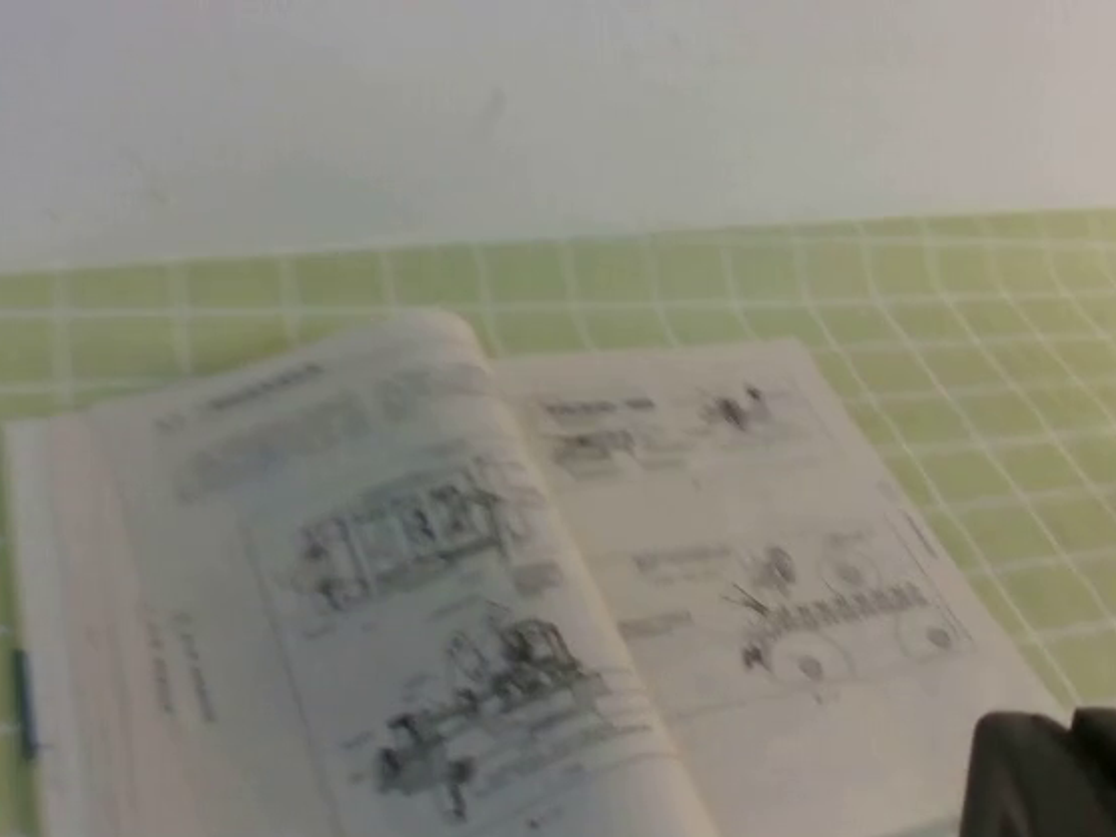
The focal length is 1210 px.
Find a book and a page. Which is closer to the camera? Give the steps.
Book: at (441, 651), depth: about 41.5 cm
Page: at (824, 661), depth: about 49.9 cm
Comparison: 41.5 < 49.9
Closer to the camera: book
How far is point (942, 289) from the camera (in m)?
0.762
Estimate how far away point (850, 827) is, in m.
0.448
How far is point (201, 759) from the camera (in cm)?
40.3
